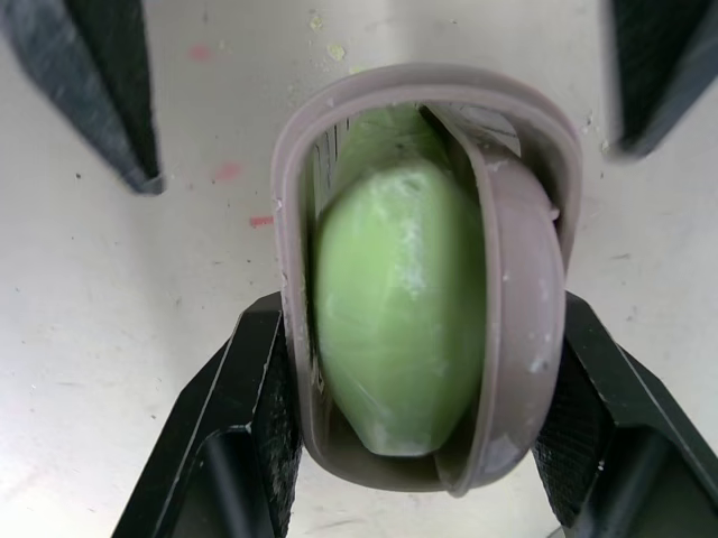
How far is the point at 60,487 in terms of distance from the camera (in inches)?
6.15

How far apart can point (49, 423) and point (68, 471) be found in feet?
0.065

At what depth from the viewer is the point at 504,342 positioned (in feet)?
0.178

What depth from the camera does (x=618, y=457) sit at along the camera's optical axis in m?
0.057

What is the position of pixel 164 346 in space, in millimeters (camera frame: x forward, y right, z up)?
(145, -65, -26)

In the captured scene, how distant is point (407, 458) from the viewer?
7.0 centimetres

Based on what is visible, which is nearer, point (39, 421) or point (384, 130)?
point (384, 130)

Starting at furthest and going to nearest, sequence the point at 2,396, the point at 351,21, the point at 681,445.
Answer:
the point at 2,396, the point at 351,21, the point at 681,445

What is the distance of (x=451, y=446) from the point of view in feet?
0.215

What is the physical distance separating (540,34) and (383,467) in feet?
0.409

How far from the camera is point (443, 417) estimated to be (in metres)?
0.061

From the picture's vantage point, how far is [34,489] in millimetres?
156

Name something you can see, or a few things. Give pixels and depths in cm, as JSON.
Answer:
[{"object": "soap", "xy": [397, 304], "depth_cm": 5.6}]

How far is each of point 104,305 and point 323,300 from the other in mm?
112

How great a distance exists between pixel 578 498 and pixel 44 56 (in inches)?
3.65

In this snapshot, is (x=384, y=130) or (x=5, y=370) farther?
(x=5, y=370)

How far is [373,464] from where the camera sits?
0.232 ft

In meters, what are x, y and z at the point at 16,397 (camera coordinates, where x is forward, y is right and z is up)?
(0.147, -0.117, -0.044)
